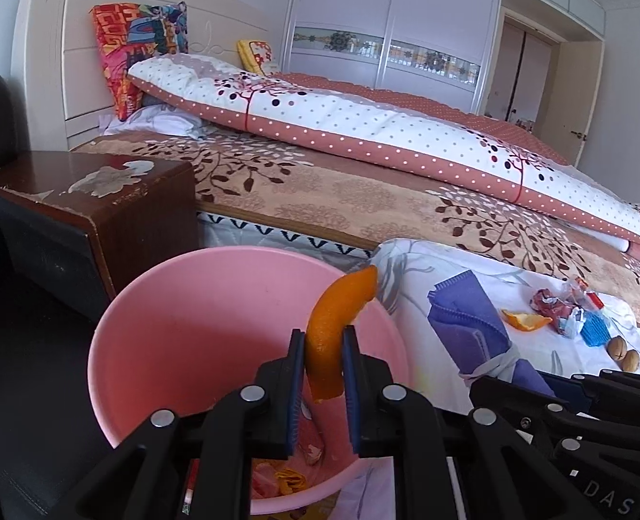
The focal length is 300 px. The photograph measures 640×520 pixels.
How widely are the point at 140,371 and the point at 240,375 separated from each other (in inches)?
6.31

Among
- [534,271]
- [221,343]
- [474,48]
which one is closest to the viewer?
[221,343]

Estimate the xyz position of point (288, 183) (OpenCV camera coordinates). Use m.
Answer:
(-0.050, -0.123, 0.462)

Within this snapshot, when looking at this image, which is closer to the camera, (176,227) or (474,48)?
(176,227)

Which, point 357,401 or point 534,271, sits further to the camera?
point 534,271

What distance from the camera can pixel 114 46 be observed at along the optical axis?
489 millimetres

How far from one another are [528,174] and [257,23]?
1.74 metres

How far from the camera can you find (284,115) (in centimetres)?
55.2

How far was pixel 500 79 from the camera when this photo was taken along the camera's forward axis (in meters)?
2.48

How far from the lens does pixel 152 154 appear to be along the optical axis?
500mm

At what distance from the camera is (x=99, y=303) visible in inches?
11.11

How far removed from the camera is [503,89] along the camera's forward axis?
2.54 m

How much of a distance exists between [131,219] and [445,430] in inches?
12.51

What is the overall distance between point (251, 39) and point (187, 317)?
5.759 feet

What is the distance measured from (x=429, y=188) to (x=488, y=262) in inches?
8.84

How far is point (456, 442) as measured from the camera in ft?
0.21

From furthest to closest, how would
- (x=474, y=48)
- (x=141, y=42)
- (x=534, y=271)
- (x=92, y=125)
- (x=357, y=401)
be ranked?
1. (x=474, y=48)
2. (x=92, y=125)
3. (x=141, y=42)
4. (x=534, y=271)
5. (x=357, y=401)

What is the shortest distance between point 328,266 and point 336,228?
0.15 m

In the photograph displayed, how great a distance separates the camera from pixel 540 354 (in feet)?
0.82

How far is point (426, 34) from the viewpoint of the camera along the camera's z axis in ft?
5.88

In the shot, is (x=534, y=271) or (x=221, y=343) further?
(x=534, y=271)

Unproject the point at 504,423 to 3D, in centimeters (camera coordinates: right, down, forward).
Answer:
(5.0, 4.4, 5.9)

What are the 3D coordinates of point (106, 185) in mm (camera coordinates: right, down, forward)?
(-247, -86, 269)
